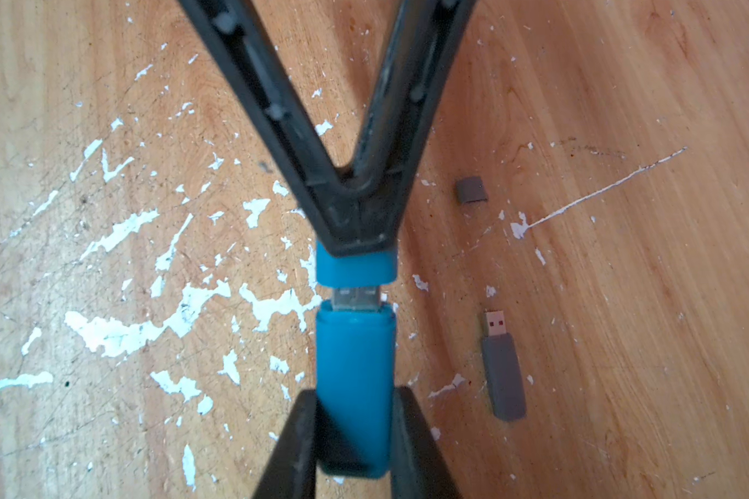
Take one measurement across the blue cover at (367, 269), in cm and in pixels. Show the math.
True size ≈ 2.0 cm
Endpoints: (315, 264), (396, 273)
Size in pixels = √((396 − 315)² + (273 − 264)²) = 81 px
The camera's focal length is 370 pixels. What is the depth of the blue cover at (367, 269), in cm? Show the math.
Distance from the camera = focal length × true size / size in pixels = 370 × 2.0 / 81 = 9.1 cm
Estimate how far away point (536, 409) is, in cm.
21.2
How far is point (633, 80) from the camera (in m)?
0.304
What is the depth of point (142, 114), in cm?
20.2
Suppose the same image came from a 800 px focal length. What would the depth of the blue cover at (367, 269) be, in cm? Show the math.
Distance from the camera = focal length × true size / size in pixels = 800 × 2.0 / 81 = 19.8 cm
